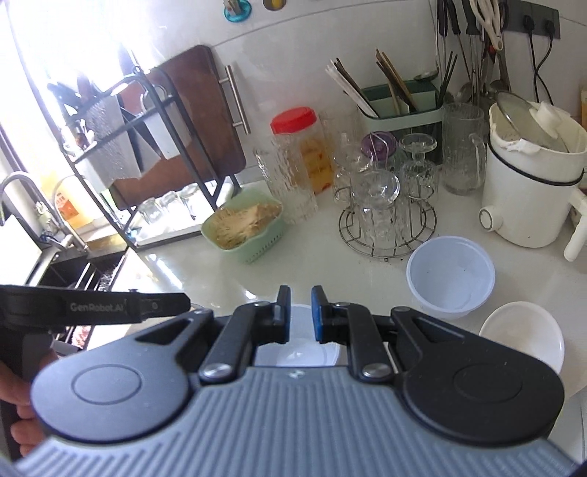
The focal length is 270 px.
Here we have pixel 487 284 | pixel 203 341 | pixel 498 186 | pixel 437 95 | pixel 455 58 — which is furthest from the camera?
pixel 437 95

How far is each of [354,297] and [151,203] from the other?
539 mm

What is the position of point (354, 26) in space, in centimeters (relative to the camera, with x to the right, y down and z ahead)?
(11.7, -39.6, 42.3)

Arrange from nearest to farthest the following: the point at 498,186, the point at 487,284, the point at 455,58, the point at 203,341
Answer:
the point at 203,341 → the point at 487,284 → the point at 498,186 → the point at 455,58

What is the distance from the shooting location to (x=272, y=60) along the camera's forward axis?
0.478 metres

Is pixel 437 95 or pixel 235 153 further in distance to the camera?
pixel 235 153

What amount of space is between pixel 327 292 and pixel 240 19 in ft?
1.768

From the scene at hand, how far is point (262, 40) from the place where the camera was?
0.451 m

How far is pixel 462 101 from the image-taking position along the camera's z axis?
0.430 m

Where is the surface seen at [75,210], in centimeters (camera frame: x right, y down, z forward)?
(-82.0, -5.6, 75.7)

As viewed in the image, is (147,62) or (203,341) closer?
(203,341)

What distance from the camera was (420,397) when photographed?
0.043 metres

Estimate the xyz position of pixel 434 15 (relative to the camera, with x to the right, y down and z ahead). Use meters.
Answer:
(0.288, -0.437, 0.380)

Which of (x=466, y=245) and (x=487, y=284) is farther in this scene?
(x=466, y=245)

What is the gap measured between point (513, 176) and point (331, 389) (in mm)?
373

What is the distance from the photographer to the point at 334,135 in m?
0.482

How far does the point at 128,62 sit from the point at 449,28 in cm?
72.2

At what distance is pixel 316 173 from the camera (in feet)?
1.815

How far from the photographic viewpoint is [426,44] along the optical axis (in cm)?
42.6

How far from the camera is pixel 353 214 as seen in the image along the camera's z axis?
0.493 metres

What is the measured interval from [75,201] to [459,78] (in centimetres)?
120.4

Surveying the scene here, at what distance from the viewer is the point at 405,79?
18.88 inches

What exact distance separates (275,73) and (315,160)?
206 mm
